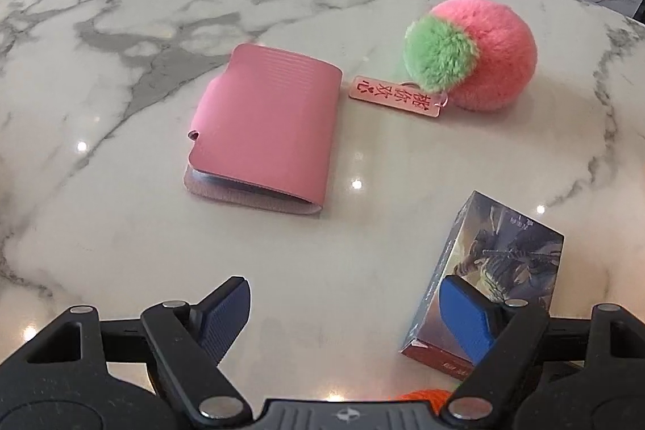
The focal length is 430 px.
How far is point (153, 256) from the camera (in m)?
0.189
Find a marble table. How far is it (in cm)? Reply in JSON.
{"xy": [60, 76], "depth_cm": 25.1}
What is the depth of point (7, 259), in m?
0.171
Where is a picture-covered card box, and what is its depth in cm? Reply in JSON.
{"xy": [495, 264], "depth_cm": 18.3}
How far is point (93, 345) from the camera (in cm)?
7.3
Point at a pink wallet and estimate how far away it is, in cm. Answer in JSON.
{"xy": [263, 135], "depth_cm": 21.2}
